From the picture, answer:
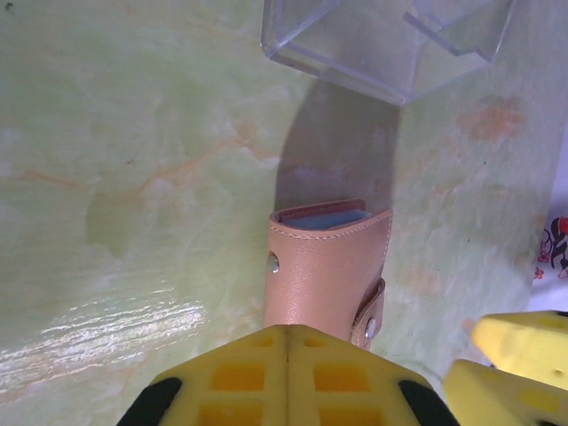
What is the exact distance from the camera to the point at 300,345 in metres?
0.08

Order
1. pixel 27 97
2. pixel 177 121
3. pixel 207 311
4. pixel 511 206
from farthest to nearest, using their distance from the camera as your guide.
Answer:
pixel 511 206, pixel 207 311, pixel 177 121, pixel 27 97

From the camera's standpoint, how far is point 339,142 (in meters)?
0.17

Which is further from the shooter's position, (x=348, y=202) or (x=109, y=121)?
(x=348, y=202)

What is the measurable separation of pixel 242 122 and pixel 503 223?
0.38m

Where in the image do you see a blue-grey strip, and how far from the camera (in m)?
(323, 218), 0.157 m

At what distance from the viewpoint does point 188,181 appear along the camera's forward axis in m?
0.12

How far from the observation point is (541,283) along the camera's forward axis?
61.3 cm

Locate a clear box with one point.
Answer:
(355, 44)

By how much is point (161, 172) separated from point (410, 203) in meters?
0.17

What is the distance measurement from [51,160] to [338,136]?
11.9 centimetres

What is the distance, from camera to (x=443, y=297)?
0.992 ft

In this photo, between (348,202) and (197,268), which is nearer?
(197,268)

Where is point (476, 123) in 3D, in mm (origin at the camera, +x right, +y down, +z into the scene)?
(158, -73, 284)

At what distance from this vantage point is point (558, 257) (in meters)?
0.59

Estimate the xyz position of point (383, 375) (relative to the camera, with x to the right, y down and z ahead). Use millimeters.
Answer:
(19, 31, 66)

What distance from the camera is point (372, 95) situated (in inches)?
7.06

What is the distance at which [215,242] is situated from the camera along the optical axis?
130mm

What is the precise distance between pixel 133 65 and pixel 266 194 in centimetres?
6.7
